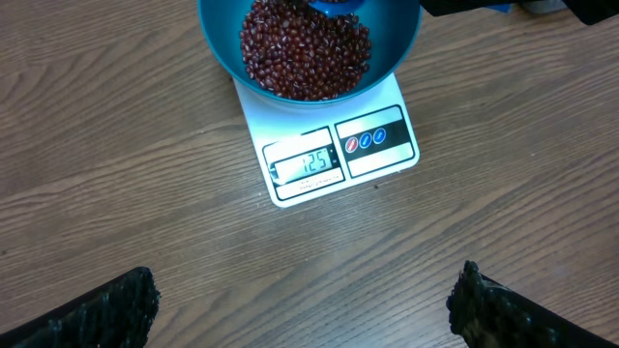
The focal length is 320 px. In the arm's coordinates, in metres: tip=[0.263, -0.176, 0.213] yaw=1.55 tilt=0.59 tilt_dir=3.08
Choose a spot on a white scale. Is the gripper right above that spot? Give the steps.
White scale: pixel (330, 146)
Going straight down, the gripper lands at: (302, 238)
Gap right in the picture ~ 0.025 m
Gap up in the picture ~ 0.090 m
Picture right, in the arm's axes = (cos(yaw), sin(yaw)) = (cos(1.55), sin(1.55)) = (0.021, 1.000)
Picture up, in the arm's axes = (-sin(yaw), cos(yaw)) = (-1.000, 0.021)
Move = gap right * picture right + gap up * picture up = 0.025 * (0.021, 1.000) + 0.090 * (-1.000, 0.021) = (-0.089, 0.027) m
New position = tip + move = (0.263, -0.176) + (-0.089, 0.027) = (0.174, -0.149) m
Distance to move = sqrt((-0.089)**2 + 0.027**2) = 0.093 m
Lined up (within 0.02 m)? 0.093 >= 0.02, so no
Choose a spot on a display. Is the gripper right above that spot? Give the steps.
Display: pixel (310, 163)
Going straight down, the gripper lands at: (302, 238)
Gap right in the picture ~ 0.007 m
Gap up in the picture ~ 0.072 m
Picture right, in the arm's axes = (cos(yaw), sin(yaw)) = (cos(1.55), sin(1.55)) = (0.021, 1.000)
Picture up, in the arm's axes = (-sin(yaw), cos(yaw)) = (-1.000, 0.021)
Move = gap right * picture right + gap up * picture up = 0.007 * (0.021, 1.000) + 0.072 * (-1.000, 0.021) = (-0.072, 0.009) m
New position = tip + move = (0.263, -0.176) + (-0.072, 0.009) = (0.191, -0.167) m
Distance to move = sqrt((-0.072)**2 + 0.009**2) = 0.073 m
Lined up (within 0.02 m)? 0.073 >= 0.02, so no
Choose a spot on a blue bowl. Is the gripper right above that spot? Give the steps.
Blue bowl: pixel (390, 15)
Going straight down, the gripper lands at: (302, 238)
Gap right in the picture ~ 0.074 m
Gap up in the picture ~ 0.199 m
Picture right, in the arm's axes = (cos(yaw), sin(yaw)) = (cos(1.55), sin(1.55)) = (0.021, 1.000)
Picture up, in the arm's axes = (-sin(yaw), cos(yaw)) = (-1.000, 0.021)
Move = gap right * picture right + gap up * picture up = 0.074 * (0.021, 1.000) + 0.199 * (-1.000, 0.021) = (-0.197, 0.078) m
New position = tip + move = (0.263, -0.176) + (-0.197, 0.078) = (0.066, -0.098) m
Distance to move = sqrt((-0.197)**2 + 0.078**2) = 0.212 m
Lined up (within 0.02 m)? 0.212 >= 0.02, so no
